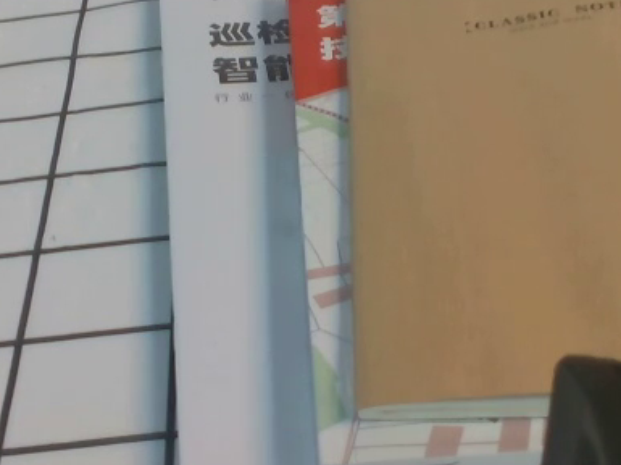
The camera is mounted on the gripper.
Range to the spot at 433,21? A rough figure will do. Write numbers in words.
thirty-six centimetres
How far is it from the spot at 442,58 over to the spot at 305,52? A rough figure will do. Write numbers in words.
six centimetres
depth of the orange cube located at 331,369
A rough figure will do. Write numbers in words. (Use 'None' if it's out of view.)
None
